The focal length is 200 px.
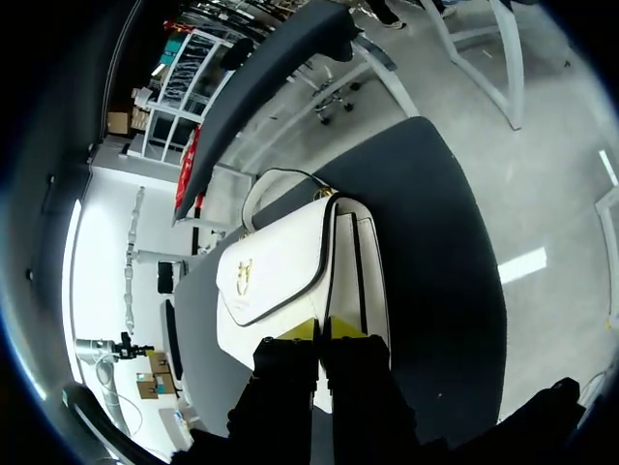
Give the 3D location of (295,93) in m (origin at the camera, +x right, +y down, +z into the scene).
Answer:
(-0.277, -1.601, 1.801)

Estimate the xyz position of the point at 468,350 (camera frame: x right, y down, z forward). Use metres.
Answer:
(0.101, 0.075, 0.097)

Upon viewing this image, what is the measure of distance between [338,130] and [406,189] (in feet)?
4.530

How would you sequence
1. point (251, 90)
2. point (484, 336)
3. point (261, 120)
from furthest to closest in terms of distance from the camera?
point (261, 120)
point (251, 90)
point (484, 336)

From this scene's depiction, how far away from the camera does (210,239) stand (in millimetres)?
2721

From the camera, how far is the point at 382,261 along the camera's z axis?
15.4 centimetres

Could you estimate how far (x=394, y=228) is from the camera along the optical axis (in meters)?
0.154

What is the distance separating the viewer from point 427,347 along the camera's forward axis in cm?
11.9

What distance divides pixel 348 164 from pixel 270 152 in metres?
1.981

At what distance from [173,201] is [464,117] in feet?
13.524

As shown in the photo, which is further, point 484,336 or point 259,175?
point 259,175

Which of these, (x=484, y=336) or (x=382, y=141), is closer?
(x=484, y=336)

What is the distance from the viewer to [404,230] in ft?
0.482

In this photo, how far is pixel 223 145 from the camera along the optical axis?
0.727 metres

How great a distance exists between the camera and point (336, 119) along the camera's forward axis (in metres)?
1.340

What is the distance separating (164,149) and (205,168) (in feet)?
10.062

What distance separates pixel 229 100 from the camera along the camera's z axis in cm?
68.7

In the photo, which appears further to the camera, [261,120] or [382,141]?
[261,120]

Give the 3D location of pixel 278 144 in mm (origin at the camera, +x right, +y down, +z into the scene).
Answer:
(-424, -947, 1840)

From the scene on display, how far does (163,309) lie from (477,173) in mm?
2428

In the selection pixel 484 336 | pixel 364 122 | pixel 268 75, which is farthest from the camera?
pixel 364 122

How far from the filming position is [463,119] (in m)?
0.708

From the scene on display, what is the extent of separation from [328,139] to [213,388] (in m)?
1.530
